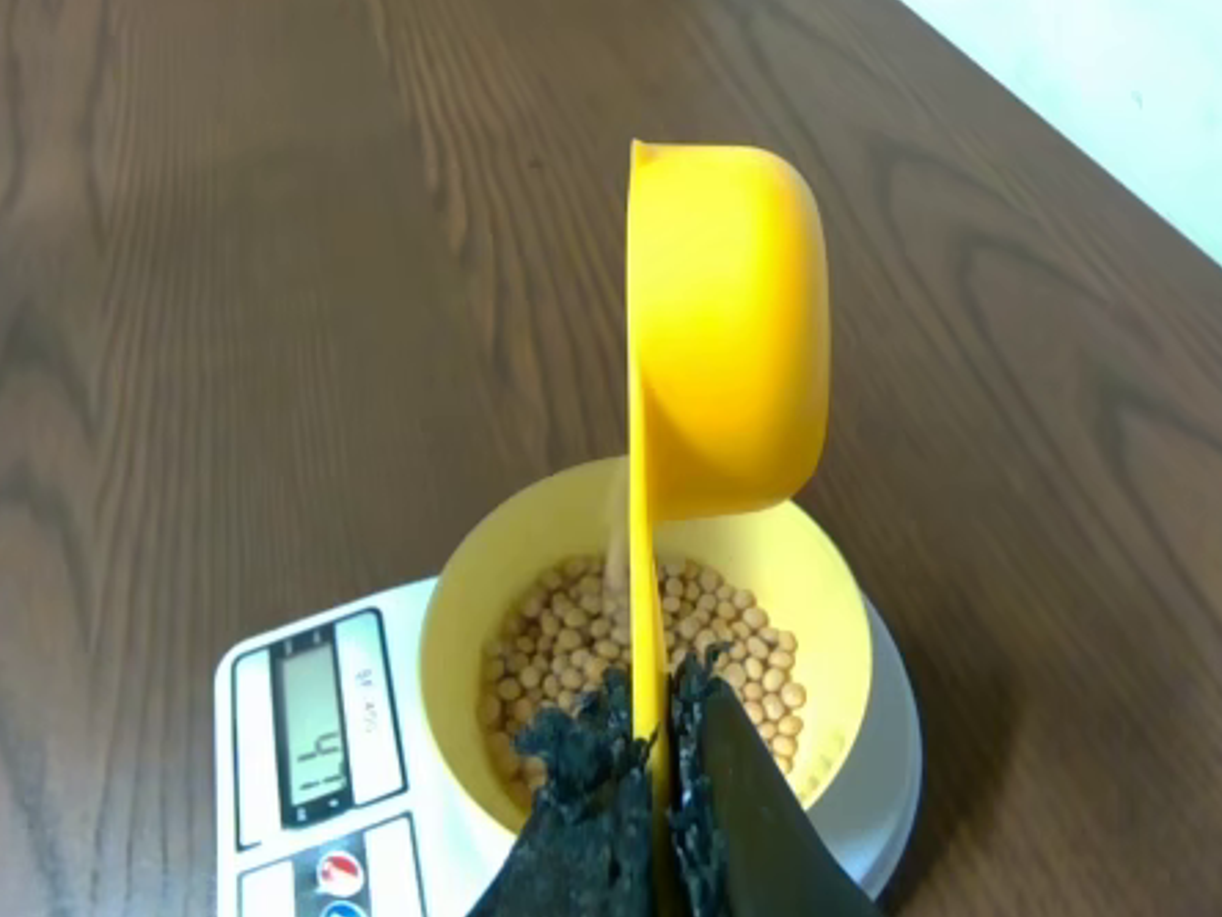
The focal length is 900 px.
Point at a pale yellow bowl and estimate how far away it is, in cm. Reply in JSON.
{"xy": [766, 549], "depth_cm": 27.1}
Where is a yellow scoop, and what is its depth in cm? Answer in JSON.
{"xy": [730, 296], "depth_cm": 12.7}
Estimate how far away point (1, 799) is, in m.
0.300
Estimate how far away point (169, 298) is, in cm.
45.7
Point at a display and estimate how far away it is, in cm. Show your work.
Location: (306, 667)
Opposite edges: (309, 652), (318, 797)
Span in pixels = √((318 - 309)² + (797 - 652)²) = 145 px
Real span ≈ 4.9 cm
Distance from the camera = focal length × real span / span in pixels = 900 × 4.9 / 145 = 30.4 cm
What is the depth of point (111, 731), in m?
0.314
